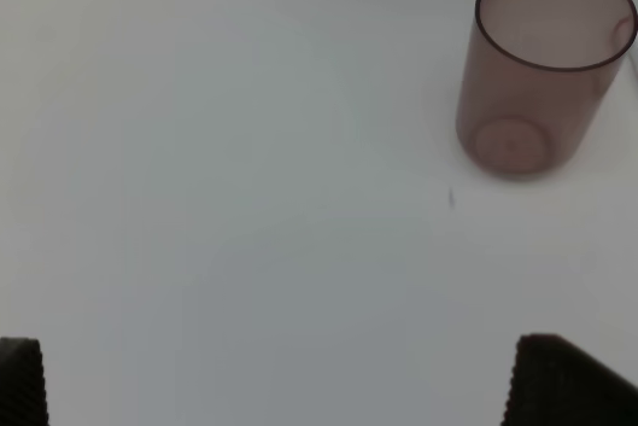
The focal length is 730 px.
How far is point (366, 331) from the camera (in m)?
0.354
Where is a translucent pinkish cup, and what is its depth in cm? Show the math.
Location: (542, 69)
Edges: (471, 34), (601, 101)
Apparent span = sqrt((601 - 471)^2 + (101 - 34)^2) = 146 px
Real span ≈ 6.7 cm
Depth = focal length * real span / apparent span = 730 * 6.7 / 146 = 33.5 cm
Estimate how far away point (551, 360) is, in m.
0.101
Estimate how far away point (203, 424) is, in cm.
33.6
